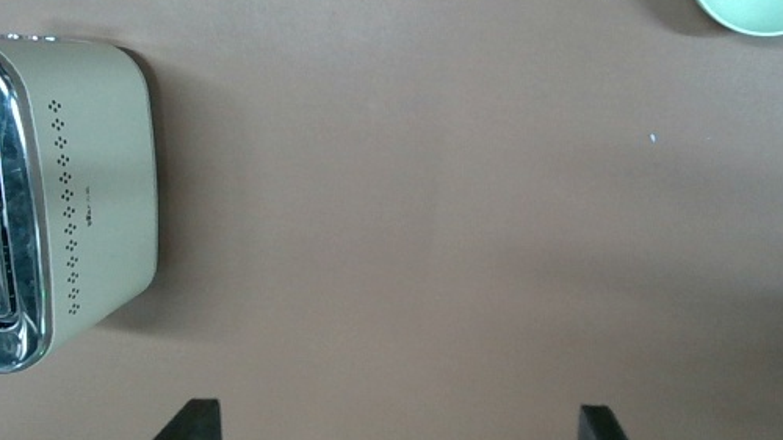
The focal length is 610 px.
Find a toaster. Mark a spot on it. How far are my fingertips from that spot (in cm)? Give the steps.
Where the fingertips would meet: at (400, 438), depth ≈ 16.4 cm
Toaster: at (43, 116), depth ≈ 43.0 cm
Ahead = object depth - fingertip depth = 43.0 - 16.4 = 26.6 cm
Right of the fingertips ≈ -27.3 cm
Down from the fingertips ≈ -12.8 cm
Distance = sqrt(ahead^2 + right^2 + down^2) = sqrt(26.6^2 + (-27.3)^2 + (-12.8)^2) = 40.2 cm
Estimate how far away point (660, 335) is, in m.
0.594
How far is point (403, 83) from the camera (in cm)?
55.7
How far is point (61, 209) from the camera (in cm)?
45.4
